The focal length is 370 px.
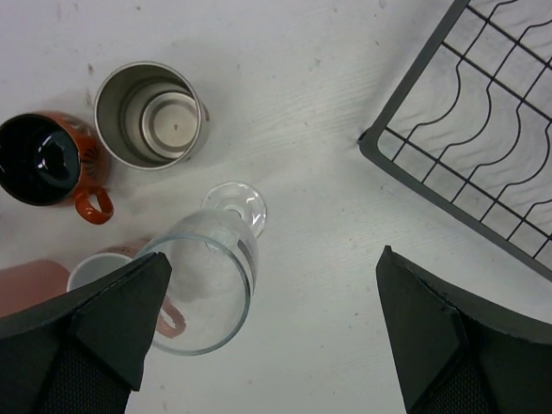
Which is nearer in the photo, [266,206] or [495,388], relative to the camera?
[495,388]

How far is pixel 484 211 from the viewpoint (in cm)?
34.5

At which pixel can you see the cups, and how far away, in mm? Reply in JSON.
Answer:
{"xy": [151, 115], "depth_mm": 345}

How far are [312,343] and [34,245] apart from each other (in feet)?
0.974

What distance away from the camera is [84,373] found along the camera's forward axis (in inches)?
3.59

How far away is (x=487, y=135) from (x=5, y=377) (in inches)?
14.93

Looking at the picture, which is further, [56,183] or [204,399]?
[204,399]

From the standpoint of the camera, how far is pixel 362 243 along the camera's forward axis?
14.57 inches

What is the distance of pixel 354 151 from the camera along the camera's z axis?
35.7cm

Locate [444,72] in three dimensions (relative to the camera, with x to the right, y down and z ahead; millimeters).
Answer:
(153, -122, 329)

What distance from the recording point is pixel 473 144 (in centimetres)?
33.7

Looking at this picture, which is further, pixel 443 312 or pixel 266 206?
pixel 266 206

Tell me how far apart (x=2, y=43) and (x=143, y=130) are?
14.5 cm

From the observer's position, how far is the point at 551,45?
32.7 centimetres

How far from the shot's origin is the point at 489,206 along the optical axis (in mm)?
345

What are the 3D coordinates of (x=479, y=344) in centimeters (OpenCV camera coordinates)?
(4.3, 2.9, 7.5)

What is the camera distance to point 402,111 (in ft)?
1.093

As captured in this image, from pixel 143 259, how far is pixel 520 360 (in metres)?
0.116

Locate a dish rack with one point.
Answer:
[433, 190]
